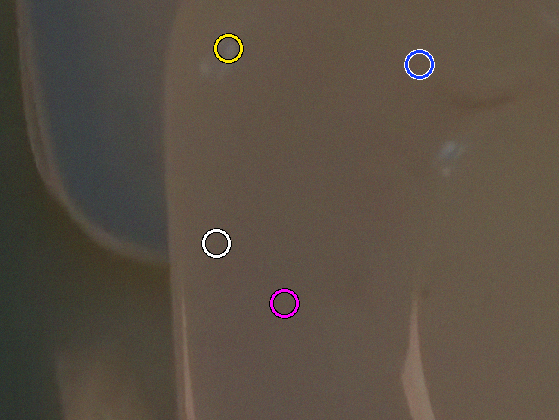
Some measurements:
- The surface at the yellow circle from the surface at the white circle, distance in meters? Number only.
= 0.025
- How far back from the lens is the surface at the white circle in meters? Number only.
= 0.154
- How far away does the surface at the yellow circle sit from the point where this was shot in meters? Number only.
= 0.144
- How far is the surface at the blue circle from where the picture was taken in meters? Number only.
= 0.137
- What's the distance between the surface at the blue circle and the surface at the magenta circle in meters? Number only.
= 0.037
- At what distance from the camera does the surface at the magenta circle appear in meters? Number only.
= 0.155
